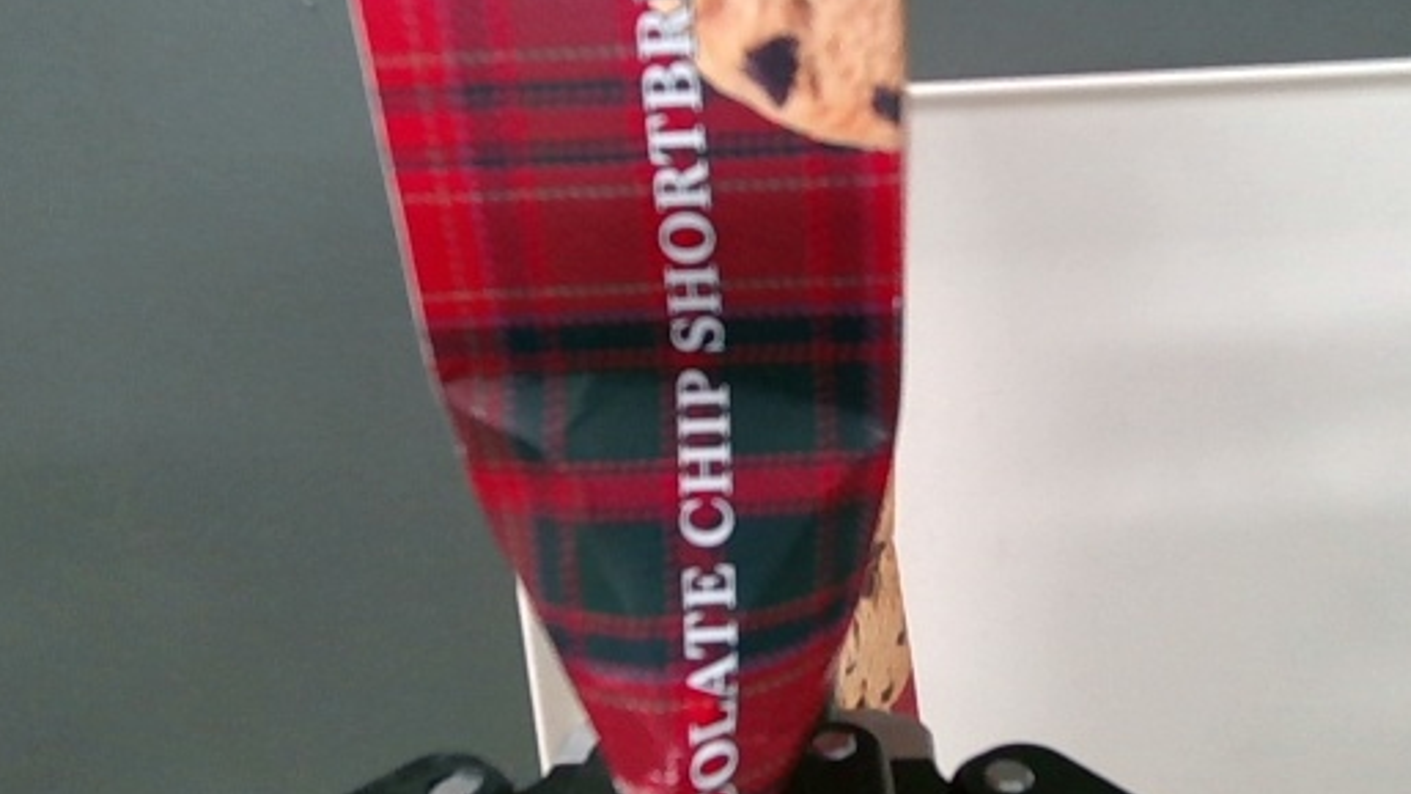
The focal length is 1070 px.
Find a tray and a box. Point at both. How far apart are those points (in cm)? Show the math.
Tray: at (1319, 457), depth ≈ 33.8 cm
Box: at (654, 322), depth ≈ 7.8 cm
Offset in the image plane ≈ 17.5 cm
Depth offset = 33.8 - 7.8 = 26.0 cm
Straight-line distance = √(offset in the image plane² + depth offset²) = √(17.5² + 26.0²) = 31.3 cm
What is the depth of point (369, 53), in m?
0.075
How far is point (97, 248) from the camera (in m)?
0.320
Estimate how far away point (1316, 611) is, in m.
0.352
